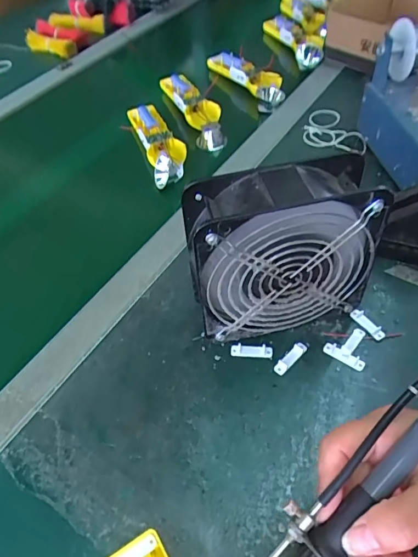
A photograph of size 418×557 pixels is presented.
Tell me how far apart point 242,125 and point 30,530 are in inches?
26.51

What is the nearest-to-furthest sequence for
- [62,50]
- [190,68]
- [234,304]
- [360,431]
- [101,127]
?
[360,431]
[234,304]
[62,50]
[190,68]
[101,127]

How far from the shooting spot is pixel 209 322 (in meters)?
0.38

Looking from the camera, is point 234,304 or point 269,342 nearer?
point 234,304

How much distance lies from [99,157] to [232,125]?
78.5 centimetres

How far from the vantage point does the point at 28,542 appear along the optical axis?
30.6 cm

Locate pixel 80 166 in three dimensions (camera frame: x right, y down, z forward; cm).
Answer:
(-45.4, -39.6, 153.0)

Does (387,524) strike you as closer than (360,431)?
Yes

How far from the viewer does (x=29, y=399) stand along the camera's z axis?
1.230ft

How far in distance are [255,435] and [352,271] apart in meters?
0.16

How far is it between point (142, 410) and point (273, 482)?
0.12 meters

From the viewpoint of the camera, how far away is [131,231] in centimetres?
164.7

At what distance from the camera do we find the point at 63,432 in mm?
357

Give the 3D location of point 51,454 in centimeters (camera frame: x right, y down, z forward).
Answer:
(-12.6, 14.1, 34.5)

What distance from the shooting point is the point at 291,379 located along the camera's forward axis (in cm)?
37.6

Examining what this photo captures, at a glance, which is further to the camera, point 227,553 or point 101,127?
point 101,127

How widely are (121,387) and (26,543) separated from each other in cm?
12.8

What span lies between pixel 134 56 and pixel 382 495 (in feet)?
3.60

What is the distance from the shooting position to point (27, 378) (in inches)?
15.31

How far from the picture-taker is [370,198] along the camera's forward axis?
1.004 ft

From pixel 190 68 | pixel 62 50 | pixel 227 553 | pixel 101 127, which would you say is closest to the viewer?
pixel 227 553

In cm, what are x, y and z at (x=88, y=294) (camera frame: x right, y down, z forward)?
(-52.9, 7.1, 189.0)

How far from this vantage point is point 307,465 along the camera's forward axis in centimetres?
32.9
